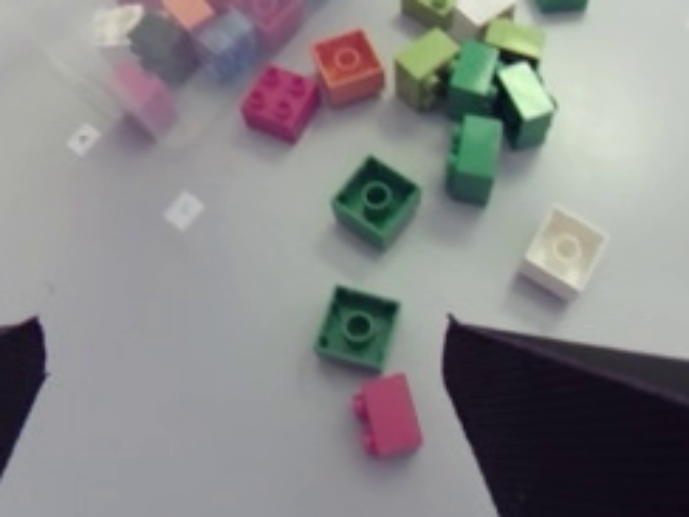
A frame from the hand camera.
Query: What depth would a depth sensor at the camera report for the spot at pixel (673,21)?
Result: 35.1cm.
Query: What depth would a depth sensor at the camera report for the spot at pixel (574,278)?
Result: 28.8cm.
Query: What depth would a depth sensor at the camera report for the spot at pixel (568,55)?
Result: 34.8cm.
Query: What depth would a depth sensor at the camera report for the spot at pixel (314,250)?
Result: 31.9cm.
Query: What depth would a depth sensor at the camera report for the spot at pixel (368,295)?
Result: 28.6cm.
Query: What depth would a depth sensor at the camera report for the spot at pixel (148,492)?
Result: 28.2cm.
